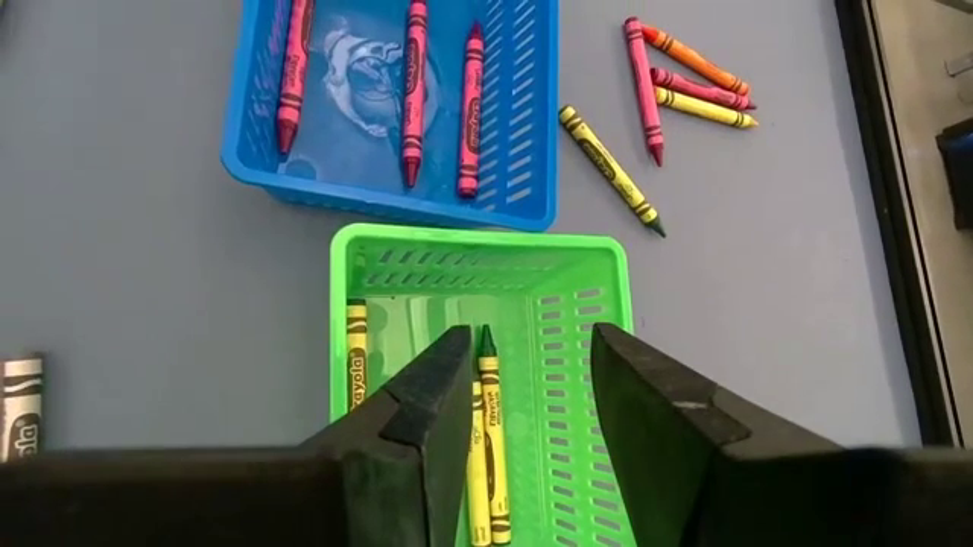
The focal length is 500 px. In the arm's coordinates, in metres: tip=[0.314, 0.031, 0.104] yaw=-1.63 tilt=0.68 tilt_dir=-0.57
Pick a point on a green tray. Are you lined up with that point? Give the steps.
Green tray: pixel (479, 249)
Going straight down, the gripper lands at: (411, 367)
Error right in the picture ≈ 0.011 m
Error up in the picture ≈ 0.040 m
Picture right, in the arm's axes = (cos(yaw), sin(yaw)) = (cos(-1.63), sin(-1.63)) = (-0.059, -0.998)
Picture up, in the arm's axes = (-sin(yaw), cos(yaw)) = (0.998, -0.059)
Move = error right × picture right + error up × picture up = 0.011 × (-0.059, -0.998) + 0.040 × (0.998, -0.059) = (0.039, -0.013) m
Target = tip + move = (0.314, 0.031) + (0.039, -0.013) = (0.353, 0.018) m
Length of the move = √(0.039² + (-0.013)²) = 0.041 m
Lined up (within 0.02 m)? 0.041 ≥ 0.02, so no
